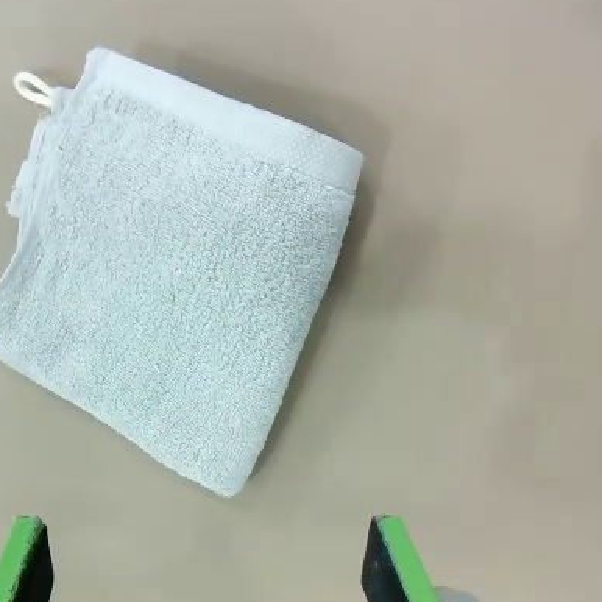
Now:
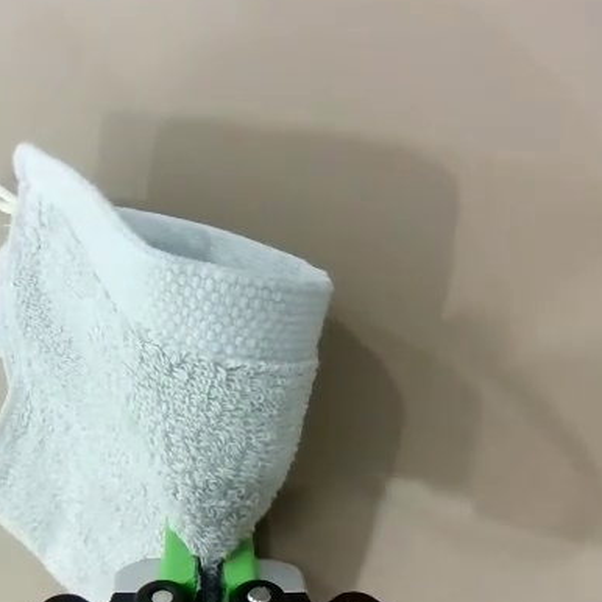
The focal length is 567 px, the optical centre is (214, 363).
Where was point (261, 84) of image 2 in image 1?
[384, 30]
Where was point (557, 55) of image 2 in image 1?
[587, 40]
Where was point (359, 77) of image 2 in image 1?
[460, 35]
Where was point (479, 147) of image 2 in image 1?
[540, 89]
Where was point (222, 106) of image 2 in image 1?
[350, 41]
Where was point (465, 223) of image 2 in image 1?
[532, 134]
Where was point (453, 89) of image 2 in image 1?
[523, 52]
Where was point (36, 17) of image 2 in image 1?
out of view
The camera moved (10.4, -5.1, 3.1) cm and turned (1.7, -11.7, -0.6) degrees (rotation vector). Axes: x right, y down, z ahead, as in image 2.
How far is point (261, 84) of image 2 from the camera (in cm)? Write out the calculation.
Same point in image 1: (384, 30)
Lens distortion: too large to triangulate
Estimated depth ~ 16.8 cm
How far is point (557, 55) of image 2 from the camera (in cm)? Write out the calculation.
Same point in image 1: (587, 40)
Lens distortion: too large to triangulate
Estimated depth ~ 11.2 cm
